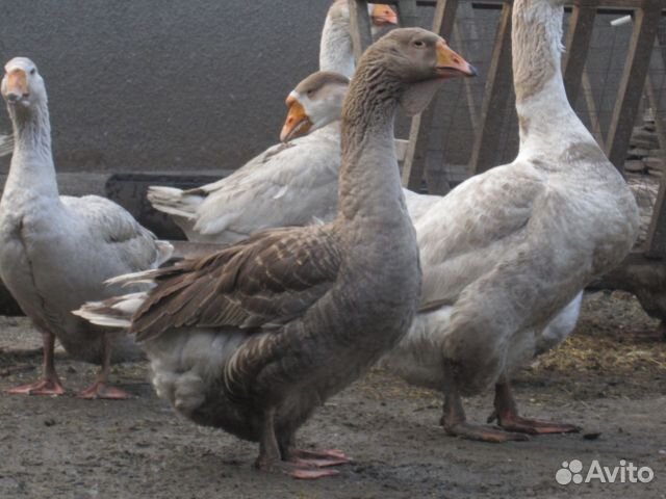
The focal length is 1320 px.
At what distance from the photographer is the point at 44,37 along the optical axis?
1127 cm

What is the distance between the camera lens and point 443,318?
18.6ft

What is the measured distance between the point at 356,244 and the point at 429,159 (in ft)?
11.9

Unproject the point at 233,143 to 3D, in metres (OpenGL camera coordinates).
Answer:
(-0.87, 0.93, -11.61)

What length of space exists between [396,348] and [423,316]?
207mm

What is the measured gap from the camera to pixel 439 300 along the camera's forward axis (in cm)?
571

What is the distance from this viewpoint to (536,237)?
5555 mm

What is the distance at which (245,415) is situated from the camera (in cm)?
480

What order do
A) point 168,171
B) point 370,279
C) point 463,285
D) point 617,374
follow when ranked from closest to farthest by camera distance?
1. point 370,279
2. point 463,285
3. point 617,374
4. point 168,171

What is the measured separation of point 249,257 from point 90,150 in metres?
6.90

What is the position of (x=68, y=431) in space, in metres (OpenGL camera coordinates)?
(-1.10, -0.76, -5.48)

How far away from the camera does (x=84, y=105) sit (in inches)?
451

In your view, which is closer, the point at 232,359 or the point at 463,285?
the point at 232,359

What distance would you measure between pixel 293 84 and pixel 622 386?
5.49m

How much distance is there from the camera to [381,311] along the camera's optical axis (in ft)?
14.9

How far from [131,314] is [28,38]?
22.2ft

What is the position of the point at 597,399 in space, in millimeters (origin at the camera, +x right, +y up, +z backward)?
(1310, -744, -6535)

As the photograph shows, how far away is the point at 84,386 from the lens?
6.67m

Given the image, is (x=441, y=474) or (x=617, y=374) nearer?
(x=441, y=474)

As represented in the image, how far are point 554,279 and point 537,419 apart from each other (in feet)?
2.75

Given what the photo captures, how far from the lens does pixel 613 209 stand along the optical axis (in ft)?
18.6

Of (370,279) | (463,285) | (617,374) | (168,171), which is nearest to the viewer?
(370,279)

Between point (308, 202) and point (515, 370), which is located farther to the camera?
point (308, 202)
